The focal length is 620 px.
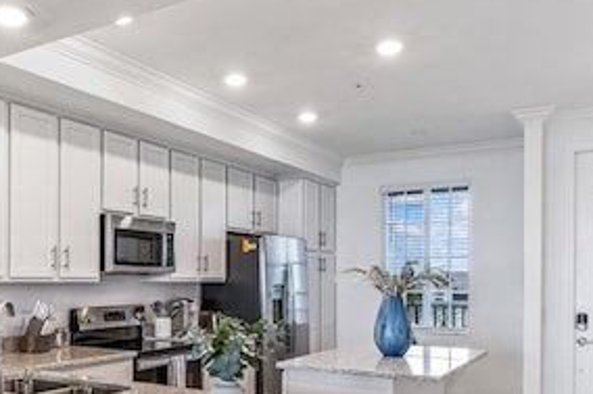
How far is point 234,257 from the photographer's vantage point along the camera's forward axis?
16.5ft

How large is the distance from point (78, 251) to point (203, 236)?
51.1 inches

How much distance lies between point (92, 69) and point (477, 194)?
388 centimetres

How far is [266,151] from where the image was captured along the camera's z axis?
5.07 meters

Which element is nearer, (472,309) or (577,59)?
(577,59)

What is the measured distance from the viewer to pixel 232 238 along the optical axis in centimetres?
510

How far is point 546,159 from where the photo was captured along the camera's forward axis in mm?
5124

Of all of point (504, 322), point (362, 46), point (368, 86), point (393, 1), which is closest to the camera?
point (393, 1)

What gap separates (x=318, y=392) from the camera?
10.9 ft

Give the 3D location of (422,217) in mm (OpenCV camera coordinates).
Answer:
(1204, 236, 6258)

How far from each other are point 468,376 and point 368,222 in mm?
1785

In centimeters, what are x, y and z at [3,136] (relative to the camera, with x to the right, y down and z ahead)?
(-161, -33, 328)

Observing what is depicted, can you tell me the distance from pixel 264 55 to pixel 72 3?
1.40 metres

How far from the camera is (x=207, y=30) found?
3.20 m

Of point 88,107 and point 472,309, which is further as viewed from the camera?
point 472,309

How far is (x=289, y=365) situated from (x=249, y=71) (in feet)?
5.81

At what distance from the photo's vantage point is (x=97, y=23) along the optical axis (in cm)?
253

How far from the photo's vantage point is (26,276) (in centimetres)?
330

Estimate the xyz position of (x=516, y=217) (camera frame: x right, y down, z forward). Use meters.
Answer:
(1.94, 0.22, 5.84)

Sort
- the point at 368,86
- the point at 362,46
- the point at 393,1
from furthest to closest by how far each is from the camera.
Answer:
the point at 368,86 → the point at 362,46 → the point at 393,1

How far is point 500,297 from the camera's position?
582cm

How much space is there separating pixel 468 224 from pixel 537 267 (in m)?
1.25
